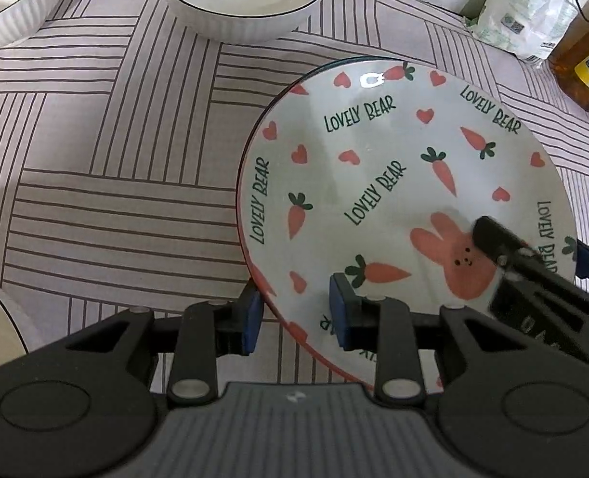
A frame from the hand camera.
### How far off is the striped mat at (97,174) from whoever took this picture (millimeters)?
199

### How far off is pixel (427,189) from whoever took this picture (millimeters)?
208

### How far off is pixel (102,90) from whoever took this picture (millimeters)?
209

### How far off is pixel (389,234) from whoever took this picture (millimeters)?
196

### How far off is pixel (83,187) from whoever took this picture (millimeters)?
196

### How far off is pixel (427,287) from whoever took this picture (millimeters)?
186

